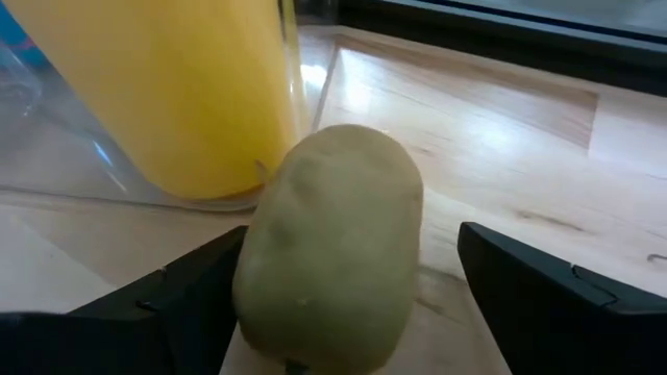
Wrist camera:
1. What side-to-side motion aligns the claw with the potato at pixel column 332, row 245? Round it.
Roughly 0.01 m to the left for the potato at pixel column 332, row 245.
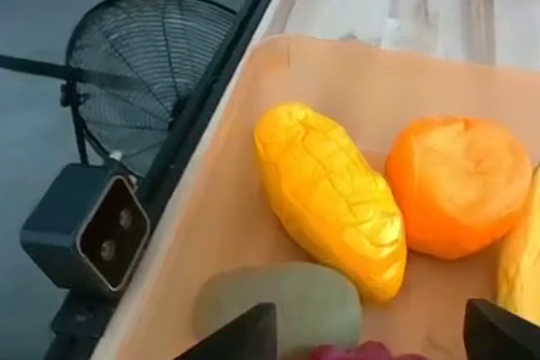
2. What side-to-side motion aligns the claw with the banana at pixel column 539, row 258? Round it.
Roughly 0.08 m to the right for the banana at pixel column 539, row 258.
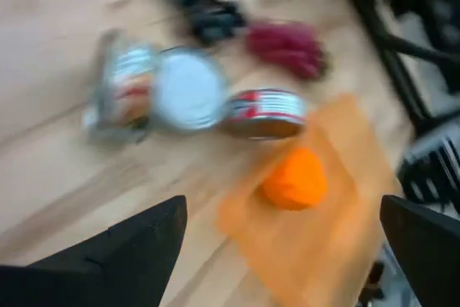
3. What side-to-side motion aligns the claw with the translucent orange board at pixel column 328, row 249? Round it.
Roughly 0.09 m to the right for the translucent orange board at pixel column 328, row 249.
